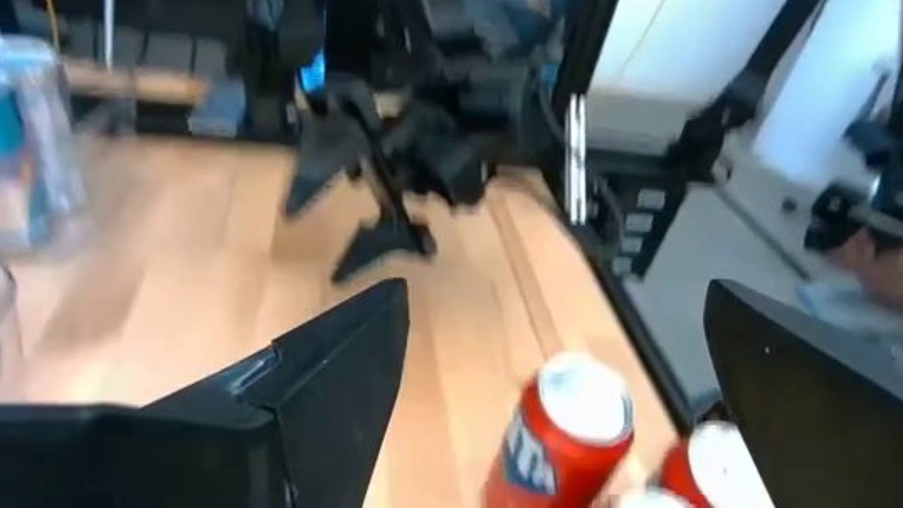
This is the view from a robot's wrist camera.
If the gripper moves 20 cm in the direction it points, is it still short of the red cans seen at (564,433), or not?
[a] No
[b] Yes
[a]
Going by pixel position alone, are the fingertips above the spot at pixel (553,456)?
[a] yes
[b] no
[a]
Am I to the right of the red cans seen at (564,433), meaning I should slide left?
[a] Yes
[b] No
[b]
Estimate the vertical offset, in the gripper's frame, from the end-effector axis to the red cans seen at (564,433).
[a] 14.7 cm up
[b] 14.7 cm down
[b]
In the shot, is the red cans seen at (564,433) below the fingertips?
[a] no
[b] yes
[b]
